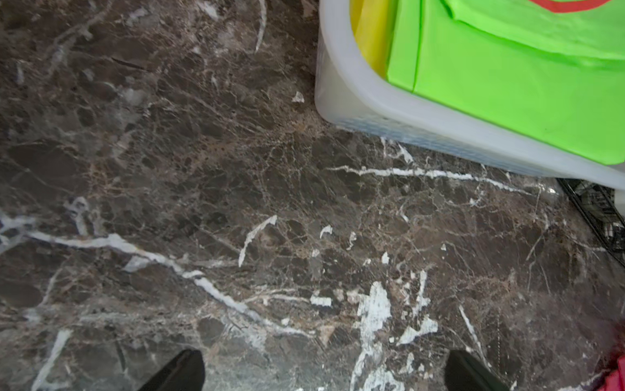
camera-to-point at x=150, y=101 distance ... 18.0 centimetres
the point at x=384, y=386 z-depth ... 22.1 centimetres
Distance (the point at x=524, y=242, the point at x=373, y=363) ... 23.9 centimetres
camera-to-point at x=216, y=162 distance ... 19.1 centimetres
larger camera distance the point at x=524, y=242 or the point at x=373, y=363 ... the point at x=524, y=242
